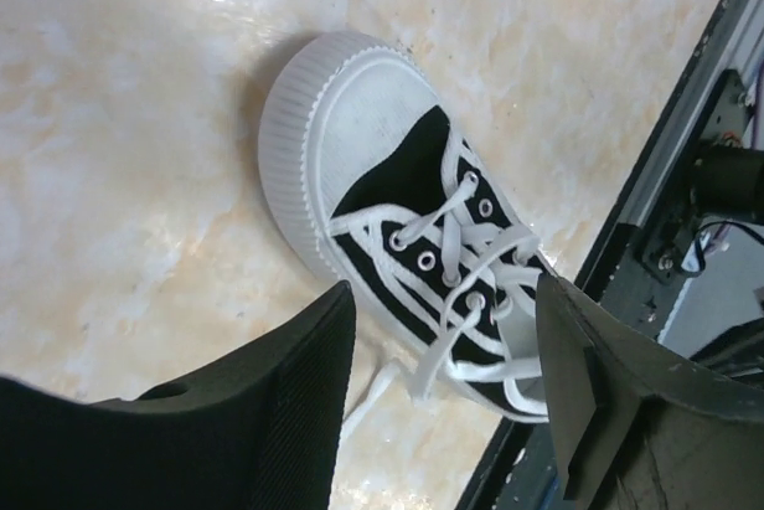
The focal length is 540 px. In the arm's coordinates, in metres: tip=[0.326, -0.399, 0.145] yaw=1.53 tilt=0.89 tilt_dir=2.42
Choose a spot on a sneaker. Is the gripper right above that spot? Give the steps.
Sneaker: pixel (398, 223)
Where the gripper would land: (310, 226)
Error right in the image ≈ 0.037 m
Error up in the image ≈ -0.001 m
Image right, in the arm's axes = (cos(yaw), sin(yaw)) = (cos(1.53), sin(1.53)) = (0.041, 0.999)
Image up, in the arm's axes = (-sin(yaw), cos(yaw)) = (-0.999, 0.041)
Move = error right * image right + error up * image up = 0.037 * (0.041, 0.999) + (-0.001) * (-0.999, 0.041) = (0.003, 0.037) m
Goal = tip + move = (0.326, -0.399) + (0.003, 0.037) = (0.329, -0.362) m
Length of the move = sqrt(0.003^2 + 0.037^2) = 0.037 m
Lined up (within 0.02 m)? 0.037 >= 0.02, so no
